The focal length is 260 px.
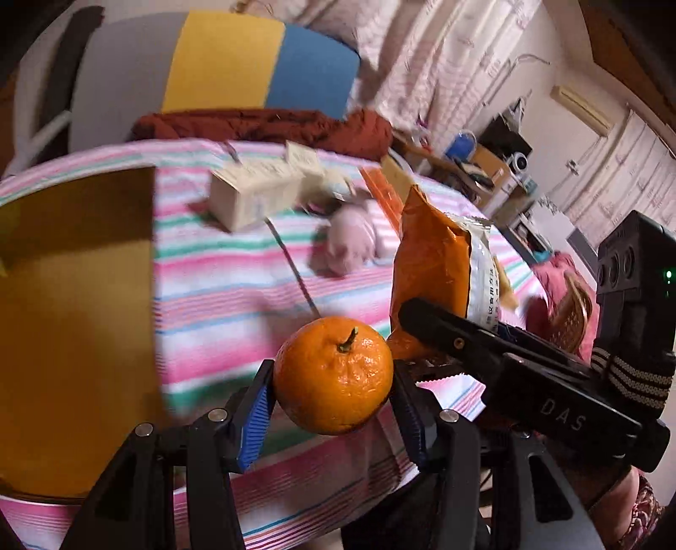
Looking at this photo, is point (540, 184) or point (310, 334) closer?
point (310, 334)

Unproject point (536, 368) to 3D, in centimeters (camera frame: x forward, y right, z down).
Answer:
(7.5, 8.0, 2.9)

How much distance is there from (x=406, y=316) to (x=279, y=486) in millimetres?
133

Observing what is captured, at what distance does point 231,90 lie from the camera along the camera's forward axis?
64.6cm

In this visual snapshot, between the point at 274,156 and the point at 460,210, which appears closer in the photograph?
the point at 274,156

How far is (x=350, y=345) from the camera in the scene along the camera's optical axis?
9.6cm

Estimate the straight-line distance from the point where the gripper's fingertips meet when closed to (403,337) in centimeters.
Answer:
4.5

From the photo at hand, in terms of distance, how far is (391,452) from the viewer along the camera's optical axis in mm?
176

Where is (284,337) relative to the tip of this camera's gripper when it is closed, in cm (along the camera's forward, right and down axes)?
(7.1, -3.8, -0.1)

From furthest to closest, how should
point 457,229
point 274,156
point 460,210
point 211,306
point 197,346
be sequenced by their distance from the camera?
point 460,210 > point 274,156 > point 211,306 > point 197,346 > point 457,229

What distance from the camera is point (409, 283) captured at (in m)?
0.145

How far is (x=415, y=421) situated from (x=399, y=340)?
74 millimetres

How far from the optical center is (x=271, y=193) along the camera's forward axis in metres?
0.250

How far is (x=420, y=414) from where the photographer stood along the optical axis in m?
0.077

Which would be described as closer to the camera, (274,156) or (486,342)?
(486,342)

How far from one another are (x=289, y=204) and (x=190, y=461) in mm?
285

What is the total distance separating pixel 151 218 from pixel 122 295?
100mm

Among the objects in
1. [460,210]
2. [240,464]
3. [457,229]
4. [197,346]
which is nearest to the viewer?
[240,464]

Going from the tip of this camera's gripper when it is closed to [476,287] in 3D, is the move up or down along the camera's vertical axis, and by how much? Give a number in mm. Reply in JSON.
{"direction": "up", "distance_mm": 39}

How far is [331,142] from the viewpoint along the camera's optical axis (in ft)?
1.801

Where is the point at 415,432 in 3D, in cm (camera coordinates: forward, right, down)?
(7.3, 2.7, 4.5)

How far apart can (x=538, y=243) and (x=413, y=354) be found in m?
2.947

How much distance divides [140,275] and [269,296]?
0.393 ft

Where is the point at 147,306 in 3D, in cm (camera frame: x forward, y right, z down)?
(16.7, -14.5, 0.9)

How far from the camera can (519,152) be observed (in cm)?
179.6

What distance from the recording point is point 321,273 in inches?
10.26

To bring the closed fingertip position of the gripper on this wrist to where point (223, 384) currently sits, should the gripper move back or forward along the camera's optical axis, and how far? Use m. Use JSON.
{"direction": "forward", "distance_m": 0.028}
